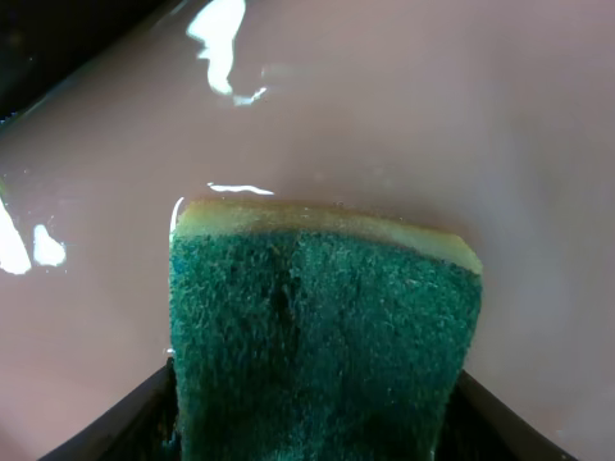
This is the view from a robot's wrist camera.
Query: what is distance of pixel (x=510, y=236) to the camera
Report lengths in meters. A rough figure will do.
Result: Approximately 0.10 meters.
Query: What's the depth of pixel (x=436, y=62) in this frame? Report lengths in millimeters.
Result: Approximately 91 millimeters.
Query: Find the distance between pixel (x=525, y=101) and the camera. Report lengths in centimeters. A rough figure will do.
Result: Approximately 9 centimeters.
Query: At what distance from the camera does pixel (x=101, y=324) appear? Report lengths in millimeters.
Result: Approximately 97 millimeters.
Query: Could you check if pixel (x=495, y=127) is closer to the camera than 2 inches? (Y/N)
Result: N.
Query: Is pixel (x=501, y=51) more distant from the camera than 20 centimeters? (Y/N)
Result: N.
